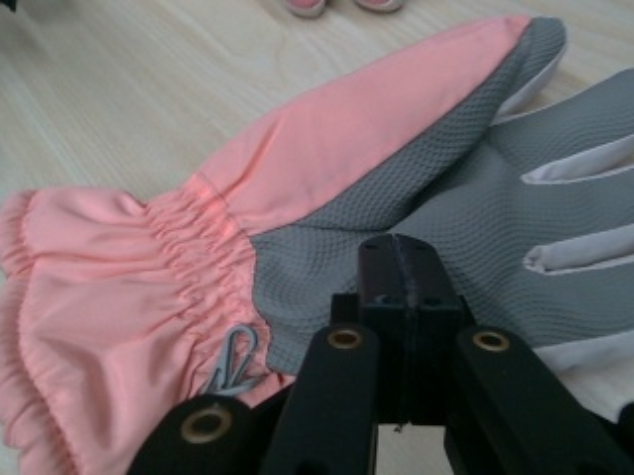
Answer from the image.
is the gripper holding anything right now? no, its jaws look closed with nothing held between them.
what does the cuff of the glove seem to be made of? it looks like a smooth pink fabric, gathered with elastic.
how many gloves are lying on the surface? there's just one glove.
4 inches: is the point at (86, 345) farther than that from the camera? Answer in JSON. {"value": true}
